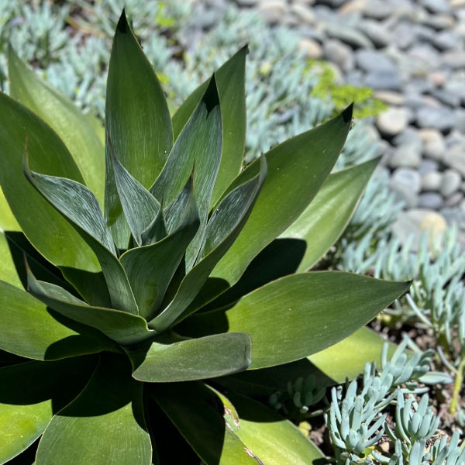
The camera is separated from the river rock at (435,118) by 1.85 metres.
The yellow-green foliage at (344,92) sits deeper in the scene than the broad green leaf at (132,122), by 0.64 metres.
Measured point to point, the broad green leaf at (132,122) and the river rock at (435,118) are 0.97 metres apart.
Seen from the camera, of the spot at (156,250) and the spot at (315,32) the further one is the spot at (315,32).
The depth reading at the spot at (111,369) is 1.02 metres.
